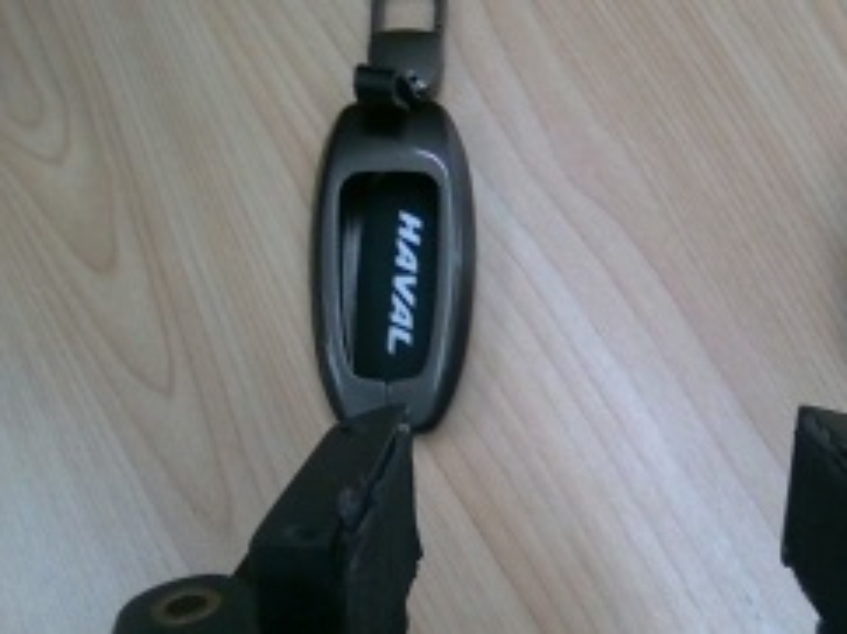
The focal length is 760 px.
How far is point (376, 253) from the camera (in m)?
0.19
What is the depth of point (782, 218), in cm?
21.0
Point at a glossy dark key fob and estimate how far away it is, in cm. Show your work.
Location: (393, 236)
Edge pixels: (313, 266), (474, 266)
Span in the image = 474 - 313 = 161 px
Actual span ≈ 4.0 cm
Depth = focal length · actual span / span in the image = 760 · 4.0 / 161 = 18.9 cm
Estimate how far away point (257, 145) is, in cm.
21.3
